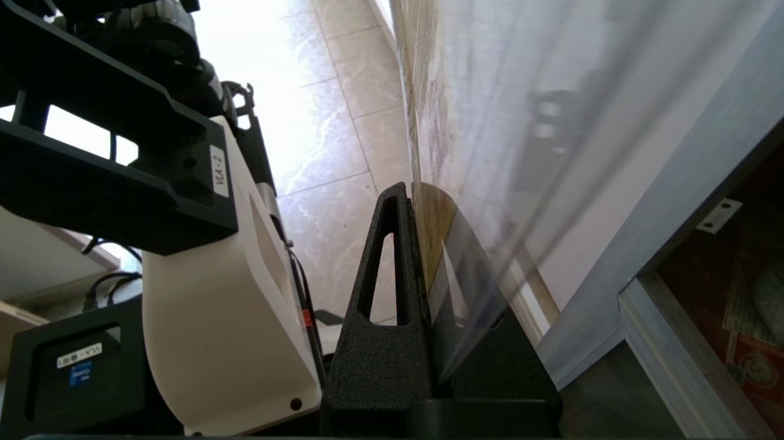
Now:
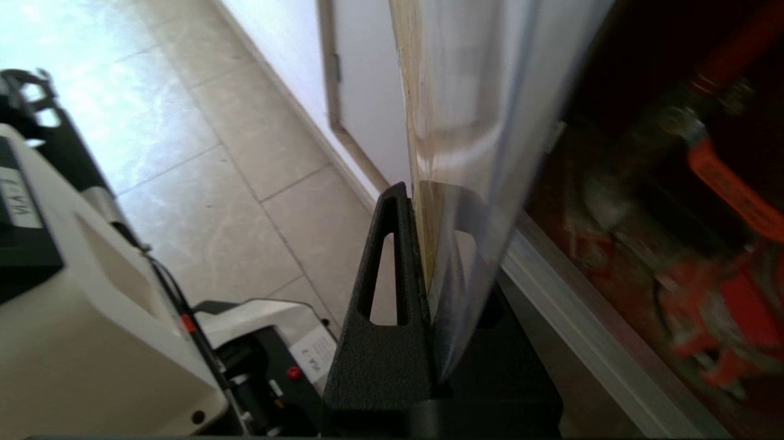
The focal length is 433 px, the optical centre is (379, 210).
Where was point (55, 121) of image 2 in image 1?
[249, 125]
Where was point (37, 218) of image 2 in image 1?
[228, 189]
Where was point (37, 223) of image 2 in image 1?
[227, 193]
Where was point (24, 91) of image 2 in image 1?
[233, 99]
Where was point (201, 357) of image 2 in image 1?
[311, 352]
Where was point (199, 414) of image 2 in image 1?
[297, 402]
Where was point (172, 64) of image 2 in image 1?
[344, 95]
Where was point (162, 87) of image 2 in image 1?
[331, 113]
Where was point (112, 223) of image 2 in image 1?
[270, 215]
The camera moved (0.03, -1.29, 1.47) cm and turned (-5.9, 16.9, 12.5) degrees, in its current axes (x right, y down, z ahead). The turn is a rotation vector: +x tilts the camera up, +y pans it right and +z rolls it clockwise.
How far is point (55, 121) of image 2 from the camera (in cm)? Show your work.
Same point in image 1: (249, 125)
Lens distortion: small
Without the rotation = (249, 125) rotated by (5.9, -16.9, -12.5) degrees = (61, 112)
Shift in y = 112 - 121 = -9 px, too small to triangulate
Depth by eye ~ 52.1 cm
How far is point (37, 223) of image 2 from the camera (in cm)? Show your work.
Same point in image 1: (227, 193)
Lens distortion: small
Without the rotation = (227, 193) rotated by (5.9, -16.9, -12.5) degrees = (56, 196)
Shift in y = 196 - 223 = -27 px
Pixels from centre = 196 - 210 = -14 px
Depth = (focal length * move down - pixels from centre * move ahead) / shift = (433 * (-1.29) - (-14) * 1.47) / (-27) = (-558.57 - (-20.58)) / (-27) = -537.99 / (-27) = 19.9 cm
